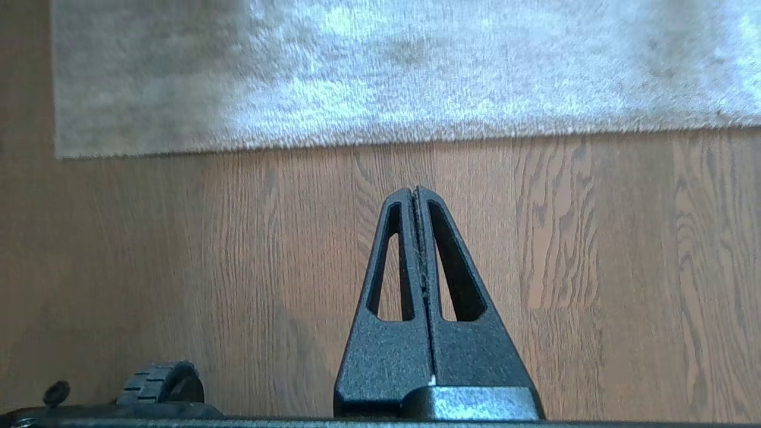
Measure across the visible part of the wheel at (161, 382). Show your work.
Actual size: about 9.8 cm
Edges: (125, 384), (200, 381)
Apparent size = sqrt((200 - 125)^2 + (384 - 381)^2) = 75 px
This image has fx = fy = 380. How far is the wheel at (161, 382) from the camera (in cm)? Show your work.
Distance = focal length * actual size / apparent size = 380 * 9.8 / 75 = 49.7 cm
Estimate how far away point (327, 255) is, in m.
0.600
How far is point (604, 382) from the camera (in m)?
0.580
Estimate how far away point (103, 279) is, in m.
0.608
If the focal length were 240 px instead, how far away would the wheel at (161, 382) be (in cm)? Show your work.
Distance = focal length * actual size / apparent size = 240 * 9.8 / 75 = 31.4 cm
